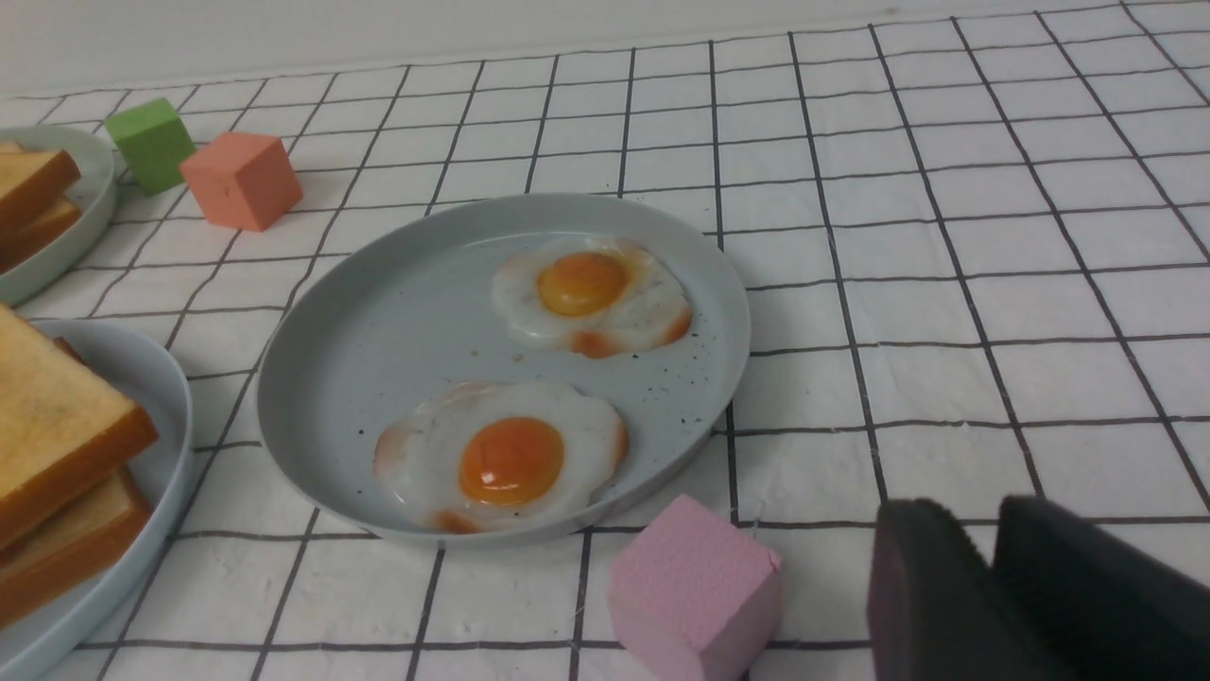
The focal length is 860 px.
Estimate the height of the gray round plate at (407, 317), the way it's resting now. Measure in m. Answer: 0.016 m
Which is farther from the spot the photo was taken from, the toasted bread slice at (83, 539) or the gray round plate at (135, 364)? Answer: the gray round plate
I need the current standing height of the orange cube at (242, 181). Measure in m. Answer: 0.035 m
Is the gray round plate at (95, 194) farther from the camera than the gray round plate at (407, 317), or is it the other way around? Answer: the gray round plate at (95, 194)
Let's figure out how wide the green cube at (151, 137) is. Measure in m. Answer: 0.035 m
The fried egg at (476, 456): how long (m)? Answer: 0.090 m
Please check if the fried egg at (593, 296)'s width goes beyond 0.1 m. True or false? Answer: false
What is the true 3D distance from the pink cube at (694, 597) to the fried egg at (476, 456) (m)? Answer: 0.105 m
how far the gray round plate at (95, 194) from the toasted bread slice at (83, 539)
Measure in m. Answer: 0.262 m
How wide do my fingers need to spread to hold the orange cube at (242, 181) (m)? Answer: 0.050 m
